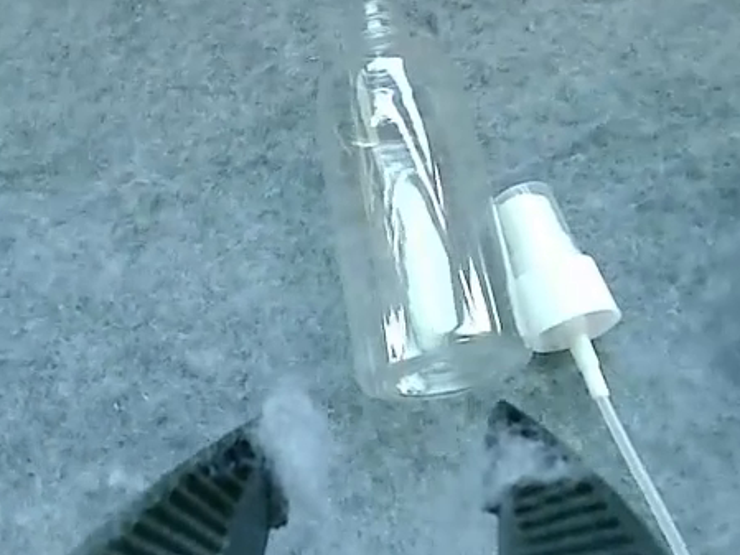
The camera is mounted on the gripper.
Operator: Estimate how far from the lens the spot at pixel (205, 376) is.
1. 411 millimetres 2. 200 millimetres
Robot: 2.
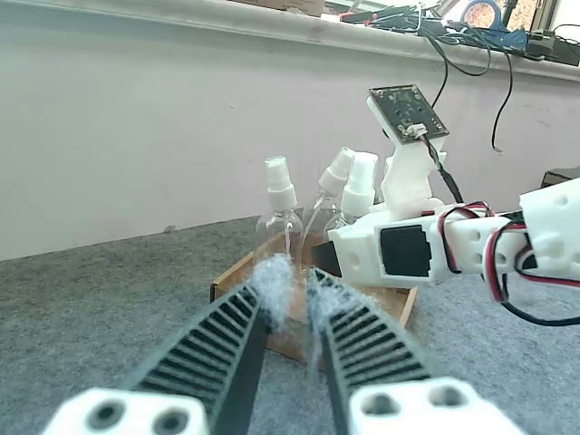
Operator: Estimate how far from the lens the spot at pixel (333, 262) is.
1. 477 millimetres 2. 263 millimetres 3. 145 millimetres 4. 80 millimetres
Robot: 2.
